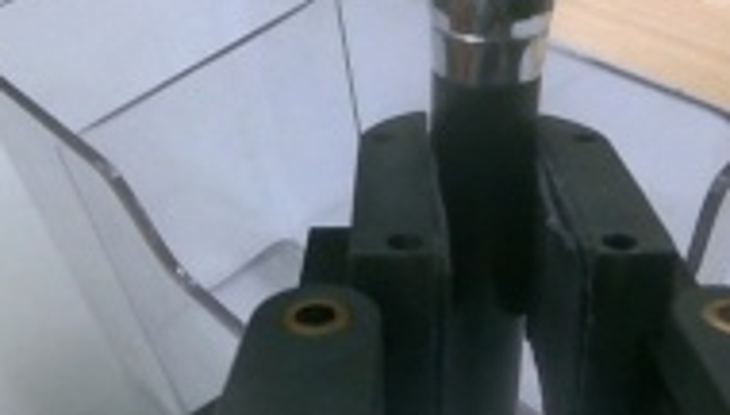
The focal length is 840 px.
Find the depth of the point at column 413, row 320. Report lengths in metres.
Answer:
The camera is 0.08m from the point at column 413, row 320.
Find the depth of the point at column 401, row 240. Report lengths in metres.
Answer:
The camera is 0.07m from the point at column 401, row 240.
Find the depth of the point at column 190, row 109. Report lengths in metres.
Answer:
The camera is 0.14m from the point at column 190, row 109.
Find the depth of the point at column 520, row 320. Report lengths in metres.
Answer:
The camera is 0.10m from the point at column 520, row 320.
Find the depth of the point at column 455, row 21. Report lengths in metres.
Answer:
The camera is 0.07m from the point at column 455, row 21.
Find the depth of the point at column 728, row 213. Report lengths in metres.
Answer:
The camera is 0.10m from the point at column 728, row 213.
